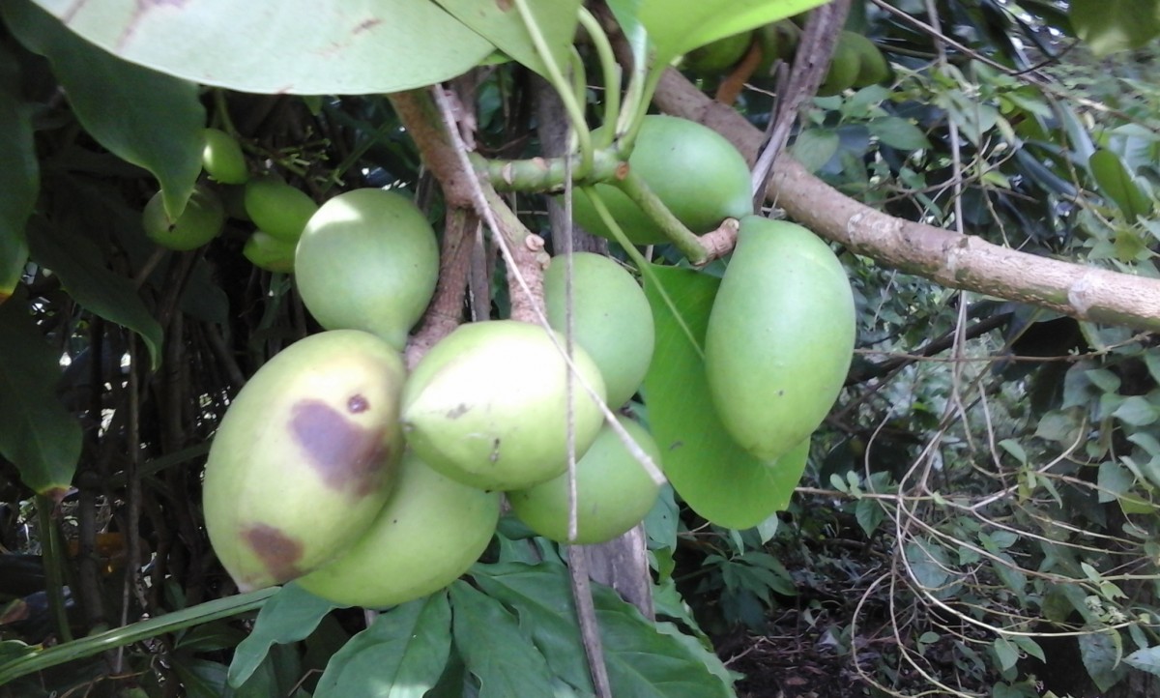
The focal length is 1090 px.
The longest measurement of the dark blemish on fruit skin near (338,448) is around 2.4 cm.
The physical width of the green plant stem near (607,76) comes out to 0.4 cm.
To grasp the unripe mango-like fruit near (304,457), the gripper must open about 3.9 cm.
